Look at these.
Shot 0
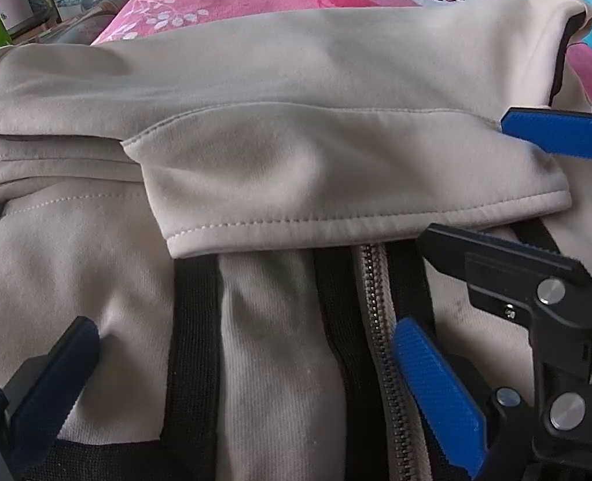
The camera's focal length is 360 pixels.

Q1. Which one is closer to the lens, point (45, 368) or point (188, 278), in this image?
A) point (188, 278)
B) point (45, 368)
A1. B

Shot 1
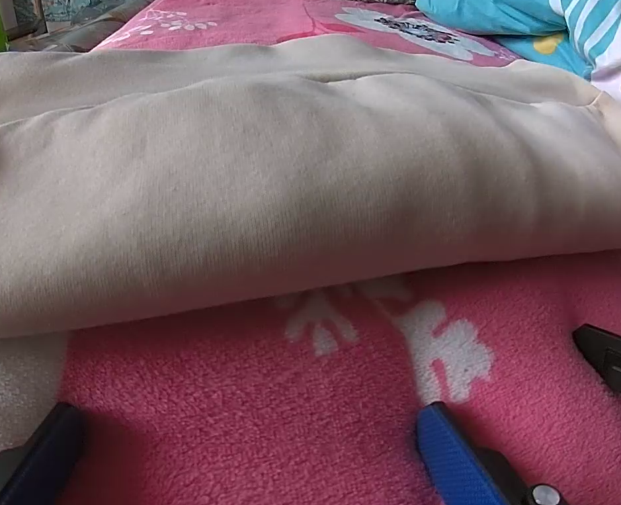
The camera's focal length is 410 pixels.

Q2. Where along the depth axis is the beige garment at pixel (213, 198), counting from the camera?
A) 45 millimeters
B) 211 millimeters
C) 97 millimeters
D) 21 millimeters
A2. C

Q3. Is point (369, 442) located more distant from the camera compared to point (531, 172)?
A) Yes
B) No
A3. B

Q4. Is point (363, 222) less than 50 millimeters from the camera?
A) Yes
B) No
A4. B

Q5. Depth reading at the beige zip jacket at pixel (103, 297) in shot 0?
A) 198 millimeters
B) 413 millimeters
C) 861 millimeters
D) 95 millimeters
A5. D

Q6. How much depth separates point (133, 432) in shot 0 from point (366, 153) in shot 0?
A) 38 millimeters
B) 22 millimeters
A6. A

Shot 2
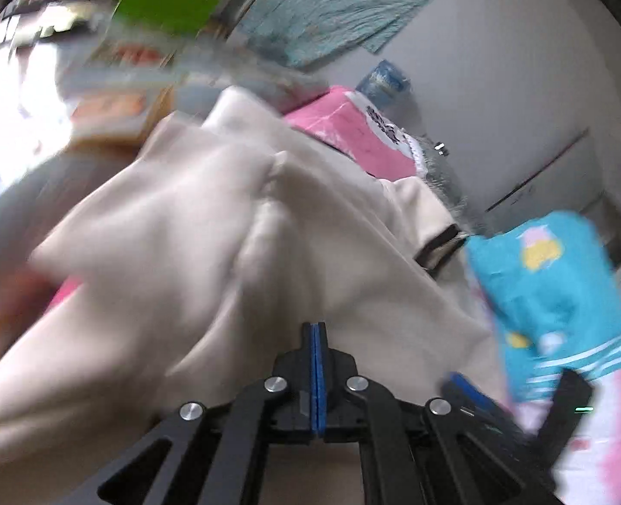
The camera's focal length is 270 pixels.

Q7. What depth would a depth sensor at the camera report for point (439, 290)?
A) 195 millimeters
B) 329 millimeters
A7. A

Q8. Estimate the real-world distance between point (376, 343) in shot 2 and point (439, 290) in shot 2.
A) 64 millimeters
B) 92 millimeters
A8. B

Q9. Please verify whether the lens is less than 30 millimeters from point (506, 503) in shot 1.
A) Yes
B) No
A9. B

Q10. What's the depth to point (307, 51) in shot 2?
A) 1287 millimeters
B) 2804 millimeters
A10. A

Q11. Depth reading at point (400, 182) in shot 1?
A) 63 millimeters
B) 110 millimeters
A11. B

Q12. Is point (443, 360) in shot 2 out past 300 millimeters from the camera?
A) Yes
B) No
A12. B

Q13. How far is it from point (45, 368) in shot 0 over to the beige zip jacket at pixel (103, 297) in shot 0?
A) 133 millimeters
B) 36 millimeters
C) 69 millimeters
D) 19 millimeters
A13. B

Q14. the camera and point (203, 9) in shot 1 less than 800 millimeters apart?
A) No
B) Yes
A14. B

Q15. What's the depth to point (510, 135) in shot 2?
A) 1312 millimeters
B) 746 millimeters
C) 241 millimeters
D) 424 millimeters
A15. A

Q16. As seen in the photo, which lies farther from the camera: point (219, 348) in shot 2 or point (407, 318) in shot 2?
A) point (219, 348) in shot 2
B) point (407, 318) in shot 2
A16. B

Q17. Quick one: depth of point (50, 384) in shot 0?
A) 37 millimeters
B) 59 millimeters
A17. B

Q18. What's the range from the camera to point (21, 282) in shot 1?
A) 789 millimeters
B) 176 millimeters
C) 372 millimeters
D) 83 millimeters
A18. D

